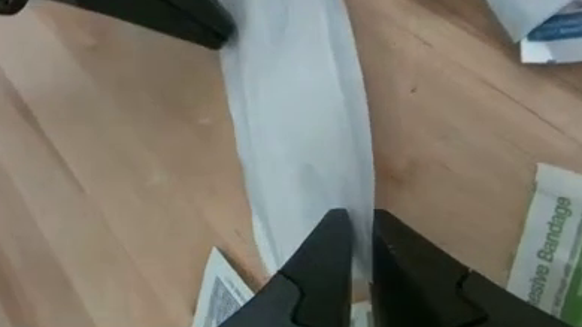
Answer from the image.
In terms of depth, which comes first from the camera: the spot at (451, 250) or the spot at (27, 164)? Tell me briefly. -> The spot at (451, 250) is nearer.
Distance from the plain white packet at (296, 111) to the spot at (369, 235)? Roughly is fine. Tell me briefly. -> That's roughly 4 centimeters.
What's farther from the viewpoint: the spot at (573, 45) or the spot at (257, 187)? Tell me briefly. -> Farther: the spot at (257, 187)
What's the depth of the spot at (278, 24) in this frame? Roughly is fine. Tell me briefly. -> 13 centimeters.
